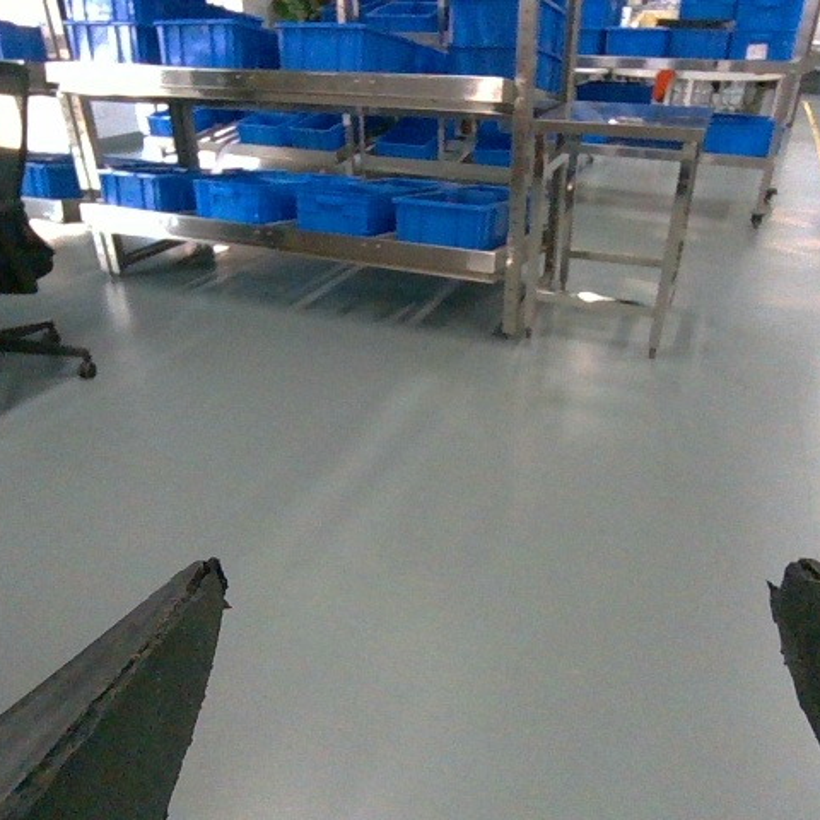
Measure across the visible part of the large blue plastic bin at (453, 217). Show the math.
Real span ≈ 39.6 cm
Edge pixels: (397, 217), (508, 217)
Span in pixels = 508 − 397 = 111 px
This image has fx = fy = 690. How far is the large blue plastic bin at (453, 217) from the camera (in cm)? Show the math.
Distance from the camera = focal length × real span / span in pixels = 690 × 39.6 / 111 = 246.2 cm
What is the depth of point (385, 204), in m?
2.60
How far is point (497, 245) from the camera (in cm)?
247.6
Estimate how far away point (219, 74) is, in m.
2.41
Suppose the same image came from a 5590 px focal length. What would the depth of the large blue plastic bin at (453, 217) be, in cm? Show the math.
Distance from the camera = focal length × real span / span in pixels = 5590 × 39.6 / 111 = 1994.3 cm
